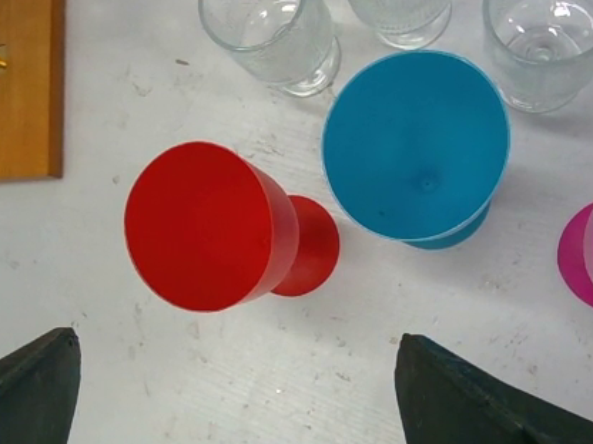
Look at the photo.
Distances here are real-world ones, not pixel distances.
What distance is there between the spot at <124, 152> and the spot at <579, 248>? Use a full sentence.
The segment joining the spot at <124, 152> and the spot at <579, 248> has a length of 34.6 cm.
Estimate the camera's range to the spot at <513, 310>. Use a full sentence.
As far as I can tell, the spot at <513, 310> is 41.6 cm from the camera.
What is the distance between the spot at <250, 357> and the spot at <501, 161>, measured point to point? Use a full sentence.
From the spot at <250, 357> to the spot at <501, 161> it is 26.2 cm.
